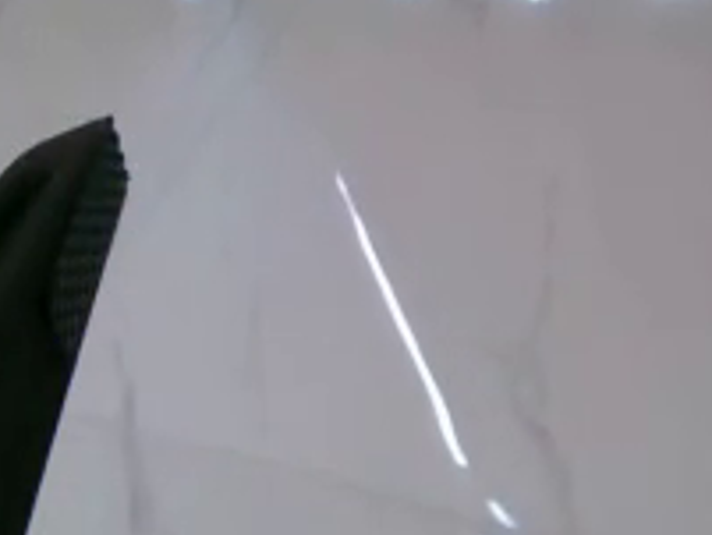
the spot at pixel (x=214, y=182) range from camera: 53.8in
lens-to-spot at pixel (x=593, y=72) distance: 50.6in
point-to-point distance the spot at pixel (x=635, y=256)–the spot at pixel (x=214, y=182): 20.2in
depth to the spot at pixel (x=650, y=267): 43.3in
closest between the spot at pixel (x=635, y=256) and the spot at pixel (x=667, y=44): the spot at pixel (x=635, y=256)
